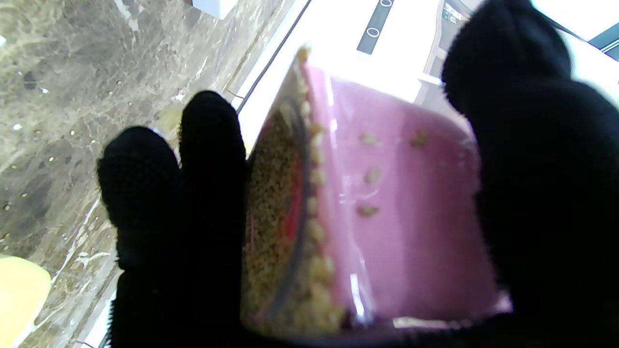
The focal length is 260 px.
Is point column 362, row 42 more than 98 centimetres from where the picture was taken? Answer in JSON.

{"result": false}

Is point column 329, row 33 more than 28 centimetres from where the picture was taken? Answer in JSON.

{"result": true}

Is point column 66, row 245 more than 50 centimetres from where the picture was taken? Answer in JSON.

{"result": false}

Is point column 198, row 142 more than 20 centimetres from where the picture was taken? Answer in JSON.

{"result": false}

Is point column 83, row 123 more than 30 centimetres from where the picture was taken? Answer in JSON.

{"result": false}

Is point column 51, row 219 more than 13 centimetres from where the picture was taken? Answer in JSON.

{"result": true}

